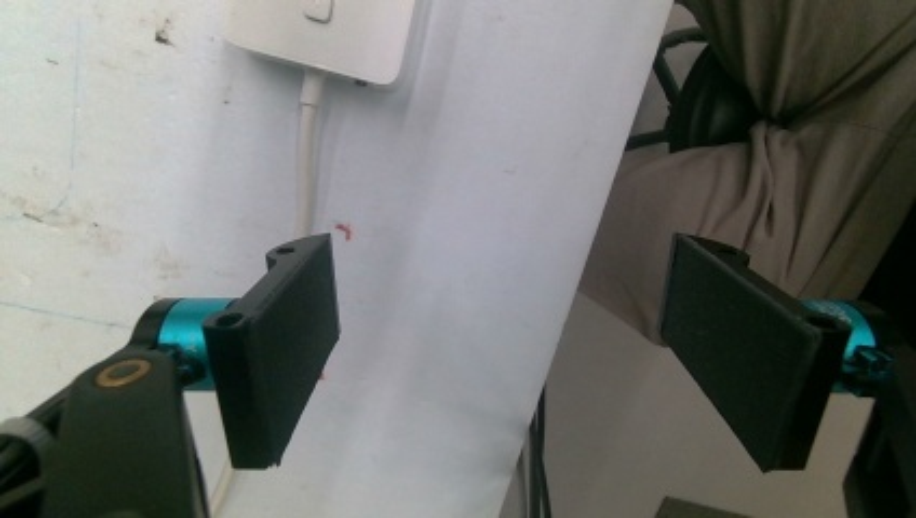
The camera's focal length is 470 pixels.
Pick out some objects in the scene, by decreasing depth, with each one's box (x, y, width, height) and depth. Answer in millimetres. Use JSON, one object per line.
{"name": "black office chair", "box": [627, 28, 136, 125], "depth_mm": 510}
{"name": "white cable", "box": [207, 458, 28, 60], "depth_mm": 315}
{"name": "white cable", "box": [296, 69, 30, 168], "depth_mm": 240}
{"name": "white power adapter", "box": [227, 0, 188, 84], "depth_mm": 223}

